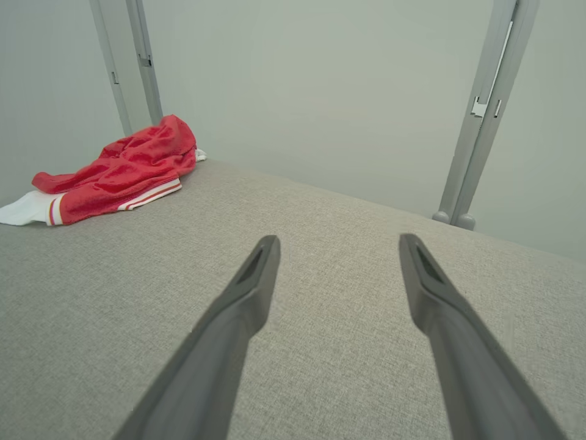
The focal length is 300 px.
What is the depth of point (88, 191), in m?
0.352
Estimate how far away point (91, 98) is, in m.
0.808
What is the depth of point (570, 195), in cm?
58.1
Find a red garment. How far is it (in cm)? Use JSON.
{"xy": [131, 176], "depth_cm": 39.0}
